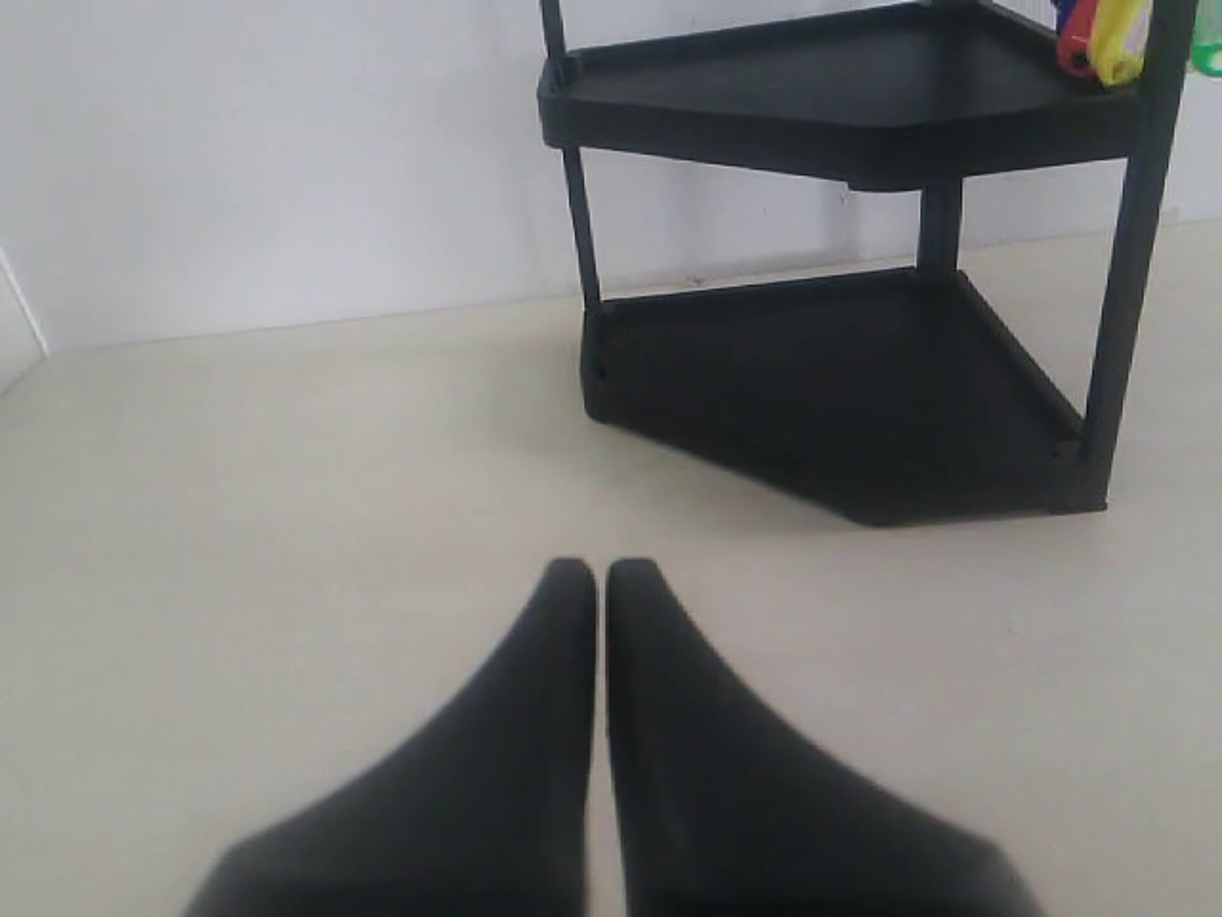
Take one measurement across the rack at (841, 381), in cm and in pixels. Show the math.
True span ≈ 29.3 cm
Opposite edges: (579, 263), (1148, 263)
Span in the image = 1148 - 579 = 569 px
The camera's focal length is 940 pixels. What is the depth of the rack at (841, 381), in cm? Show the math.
Depth = focal length · true span / span in the image = 940 · 29.3 / 569 = 48.4 cm
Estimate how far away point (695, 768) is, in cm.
7.1
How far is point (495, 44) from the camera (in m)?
0.605
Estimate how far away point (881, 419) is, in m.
0.481
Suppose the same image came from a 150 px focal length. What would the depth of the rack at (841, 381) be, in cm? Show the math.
Depth = focal length · true span / span in the image = 150 · 29.3 / 569 = 7.7 cm
